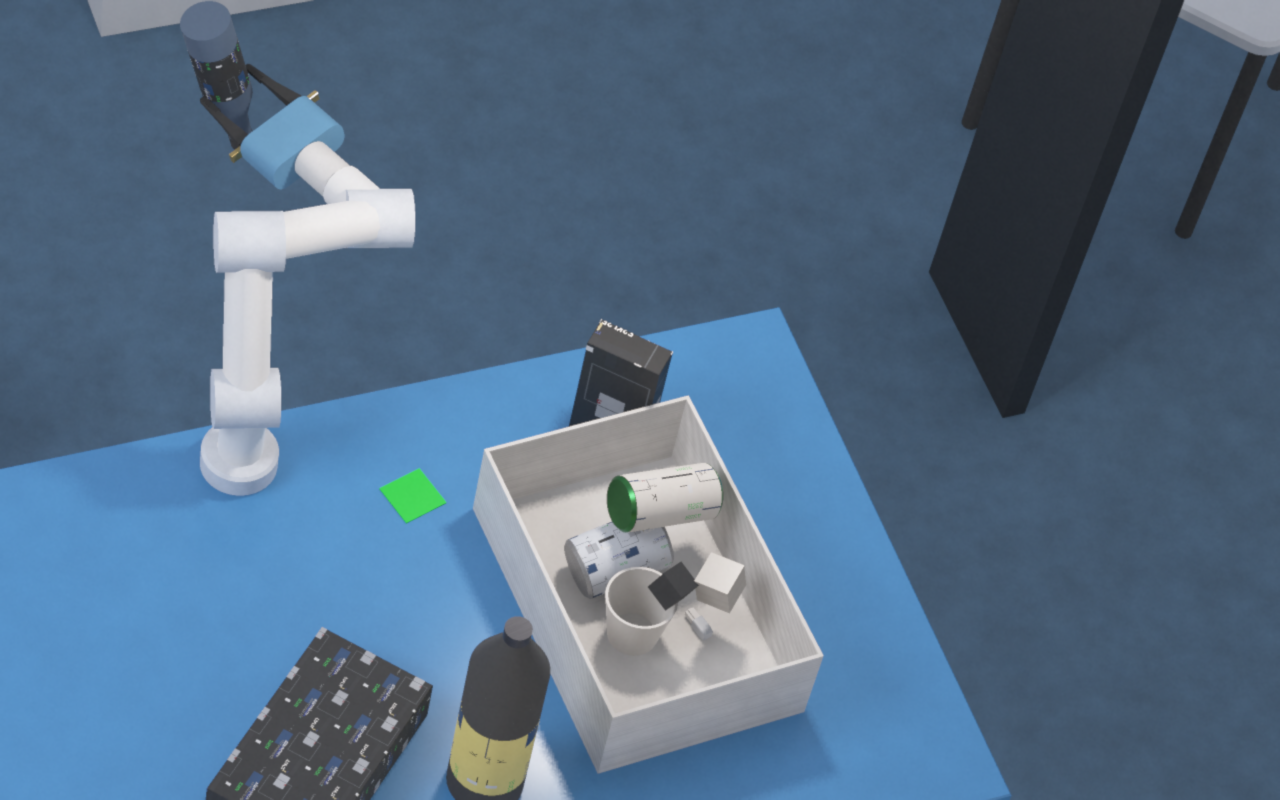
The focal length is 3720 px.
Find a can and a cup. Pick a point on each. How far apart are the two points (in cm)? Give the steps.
Can: at (614, 555), depth ≈ 427.4 cm
Cup: at (635, 611), depth ≈ 431.3 cm
Difference in the image plane ≈ 7.1 cm
Depth difference = 431.3 - 427.4 = 3.9 cm
Total distance = √(difference in the image plane² + depth difference²) = √(7.1² + 3.9²) = 8.1 cm
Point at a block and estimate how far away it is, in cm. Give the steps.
Location: (720, 582)
Edges: (710, 605), (729, 560)
Size in the image = √((729 - 710)² + (605 - 560)²) = 49 px
Real size ≈ 5.6 cm
Depth = focal length · real size / size in the image = 3720 · 5.6 / 49 = 425.1 cm
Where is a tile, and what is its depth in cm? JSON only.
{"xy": [412, 495], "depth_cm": 437.4}
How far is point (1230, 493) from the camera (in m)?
5.554
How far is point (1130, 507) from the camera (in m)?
5.511
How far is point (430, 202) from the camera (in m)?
5.661
